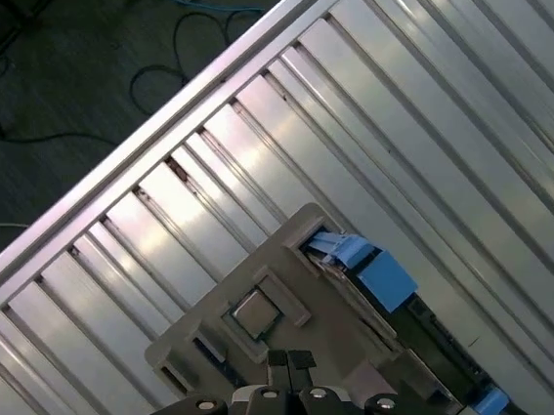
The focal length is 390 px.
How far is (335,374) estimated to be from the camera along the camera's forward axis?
34.8cm

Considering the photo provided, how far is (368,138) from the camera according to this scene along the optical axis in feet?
1.203

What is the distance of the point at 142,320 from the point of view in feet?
1.133

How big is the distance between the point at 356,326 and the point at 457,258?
0.117 meters

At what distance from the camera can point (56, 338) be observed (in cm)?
33.8

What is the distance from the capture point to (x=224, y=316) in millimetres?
332

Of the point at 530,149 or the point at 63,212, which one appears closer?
the point at 63,212

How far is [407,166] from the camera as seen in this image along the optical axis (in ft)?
1.215

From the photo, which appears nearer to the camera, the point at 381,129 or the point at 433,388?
the point at 433,388

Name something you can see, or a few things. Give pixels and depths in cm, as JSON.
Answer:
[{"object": "holder", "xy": [197, 346], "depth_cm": 31.7}, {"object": "disk", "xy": [372, 273], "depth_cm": 19.9}]

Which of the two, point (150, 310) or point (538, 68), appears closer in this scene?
point (150, 310)

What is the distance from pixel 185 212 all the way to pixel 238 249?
59mm

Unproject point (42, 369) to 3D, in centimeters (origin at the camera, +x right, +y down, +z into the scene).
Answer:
(-21.2, 14.7, 33.6)

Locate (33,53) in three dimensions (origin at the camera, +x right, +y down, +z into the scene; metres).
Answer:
(-0.739, -0.470, 1.152)

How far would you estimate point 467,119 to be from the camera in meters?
0.374

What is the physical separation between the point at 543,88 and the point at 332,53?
0.207 metres

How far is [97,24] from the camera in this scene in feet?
3.842

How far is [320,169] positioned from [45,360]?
1.002ft
